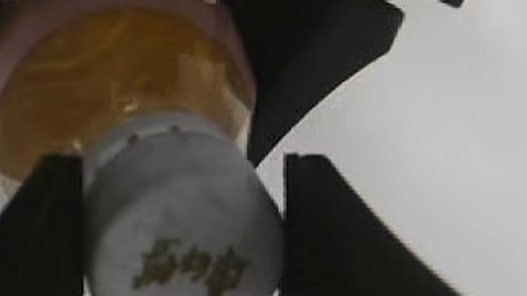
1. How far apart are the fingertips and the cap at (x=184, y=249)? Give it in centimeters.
1.3 centimeters.
